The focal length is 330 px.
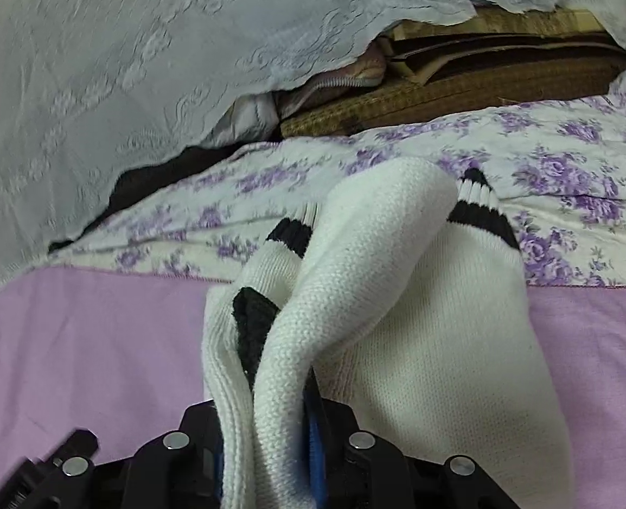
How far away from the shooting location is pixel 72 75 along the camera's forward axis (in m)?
0.337

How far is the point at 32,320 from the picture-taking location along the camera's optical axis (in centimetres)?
33.1

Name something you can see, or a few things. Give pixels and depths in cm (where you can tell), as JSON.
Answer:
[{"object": "purple sheet", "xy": [93, 337], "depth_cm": 28.3}, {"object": "floral purple bedcover", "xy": [592, 185]}]

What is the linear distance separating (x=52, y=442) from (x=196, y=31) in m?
0.489

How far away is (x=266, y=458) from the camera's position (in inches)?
3.43

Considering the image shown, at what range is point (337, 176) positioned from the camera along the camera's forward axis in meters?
0.284

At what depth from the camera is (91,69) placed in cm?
34.1

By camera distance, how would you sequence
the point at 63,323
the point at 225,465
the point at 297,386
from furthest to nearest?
the point at 63,323
the point at 297,386
the point at 225,465

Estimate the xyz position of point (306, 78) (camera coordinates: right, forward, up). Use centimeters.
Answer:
(-0.2, 38.5, 22.5)

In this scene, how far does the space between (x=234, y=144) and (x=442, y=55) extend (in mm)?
324

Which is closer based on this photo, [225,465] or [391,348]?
[225,465]

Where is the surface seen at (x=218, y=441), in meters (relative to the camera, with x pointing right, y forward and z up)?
(-0.026, 0.080, -0.052)

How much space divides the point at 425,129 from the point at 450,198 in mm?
194

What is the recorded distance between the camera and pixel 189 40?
34.2 cm

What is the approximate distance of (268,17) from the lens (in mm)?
328

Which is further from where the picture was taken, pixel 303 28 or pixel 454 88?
pixel 454 88

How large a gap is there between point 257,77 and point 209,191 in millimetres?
168

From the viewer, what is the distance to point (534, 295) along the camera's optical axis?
18.2 cm
